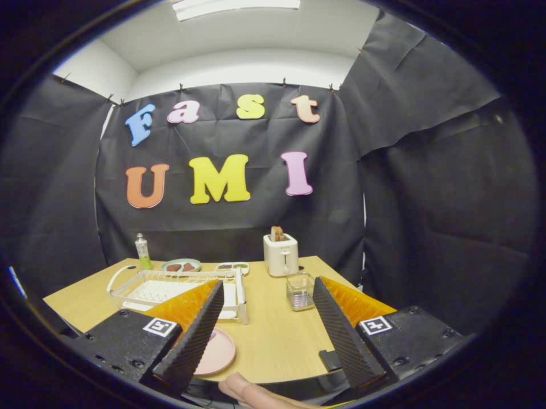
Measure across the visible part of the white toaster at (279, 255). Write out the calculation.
Actual size ≈ 13.7 cm
Edge pixels: (263, 256), (297, 254)
Apparent size = √((297 - 263)² + (256 - 254)²) = 34 px
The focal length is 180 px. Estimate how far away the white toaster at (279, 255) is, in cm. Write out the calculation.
Distance = focal length × actual size / apparent size = 180 × 13.7 / 34 = 72.5 cm
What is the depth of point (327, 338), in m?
0.294
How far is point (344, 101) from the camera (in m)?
1.013
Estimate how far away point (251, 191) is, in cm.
103.0
